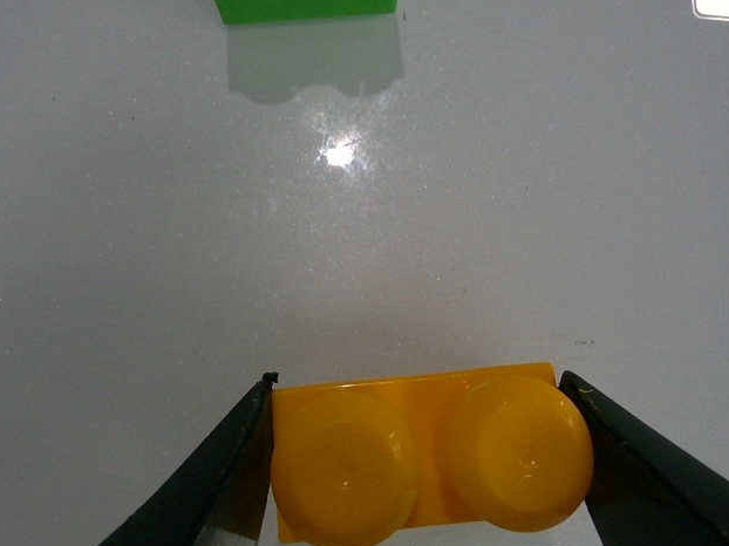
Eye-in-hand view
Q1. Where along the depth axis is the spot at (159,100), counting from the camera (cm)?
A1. Maybe 16.5 cm.

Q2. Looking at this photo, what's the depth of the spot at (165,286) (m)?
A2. Close to 0.148 m.

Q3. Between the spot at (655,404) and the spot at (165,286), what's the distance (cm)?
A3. approx 15.7 cm

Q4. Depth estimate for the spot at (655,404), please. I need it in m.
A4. 0.142 m, roughly.

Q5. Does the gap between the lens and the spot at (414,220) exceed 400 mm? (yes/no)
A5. No

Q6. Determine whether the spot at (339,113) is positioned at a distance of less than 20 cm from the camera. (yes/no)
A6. Yes

